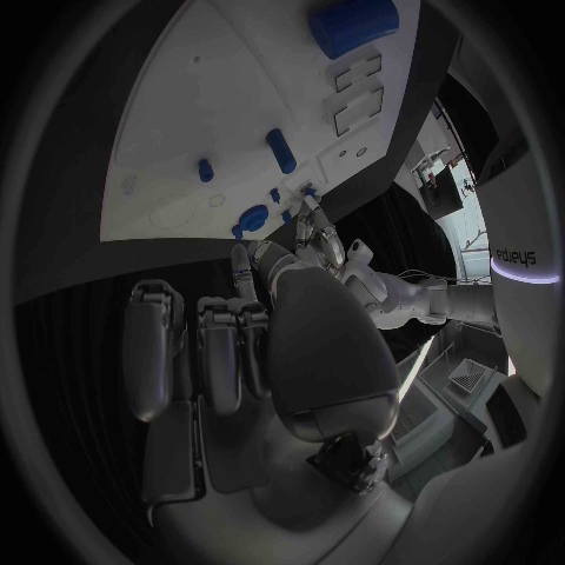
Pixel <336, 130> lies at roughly 0.147 meters from the camera.
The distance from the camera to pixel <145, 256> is 0.211 meters.
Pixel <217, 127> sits 0.098 meters from the camera.
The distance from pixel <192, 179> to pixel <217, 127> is 0.052 meters.
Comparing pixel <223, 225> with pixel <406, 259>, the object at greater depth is pixel <406, 259>.
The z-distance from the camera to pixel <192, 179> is 0.131 meters.
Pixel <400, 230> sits 1.214 meters from the camera.
